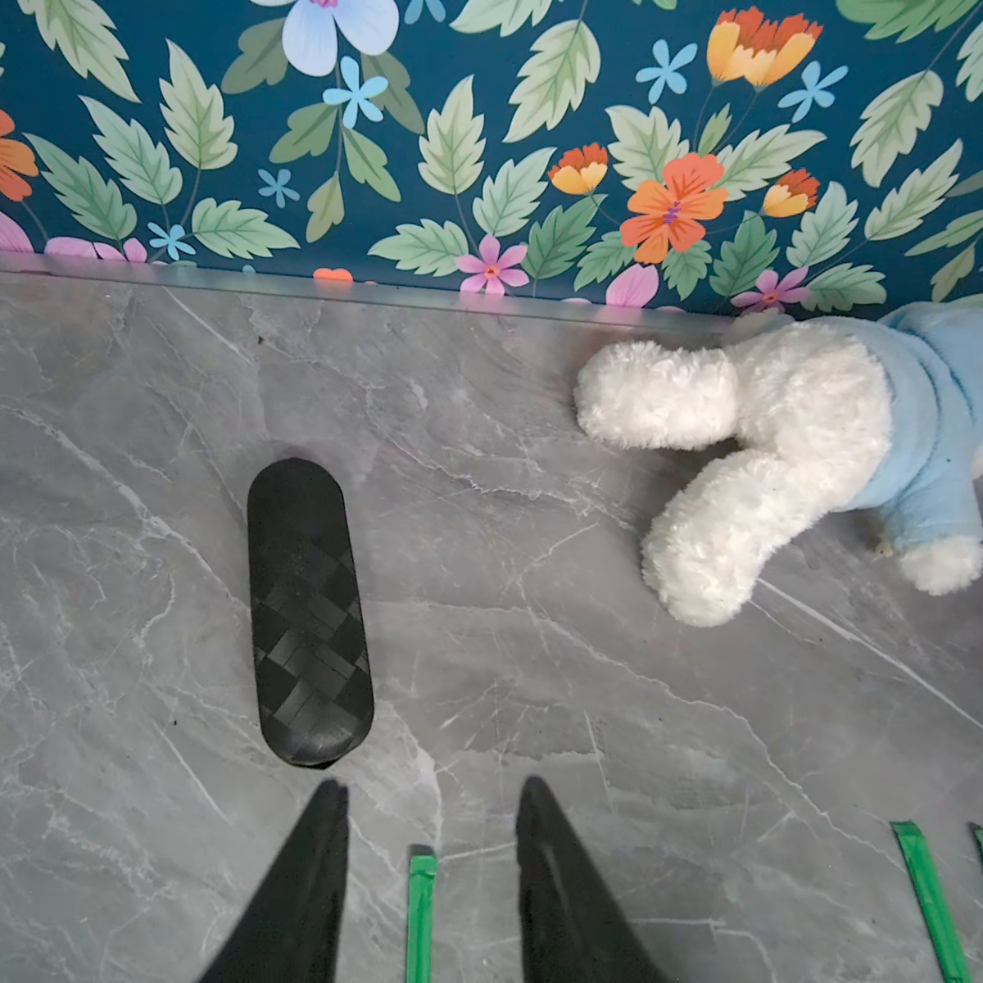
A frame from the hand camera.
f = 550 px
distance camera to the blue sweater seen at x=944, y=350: 32.4 cm
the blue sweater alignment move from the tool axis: 29.8 cm to the right, then 1.3 cm up
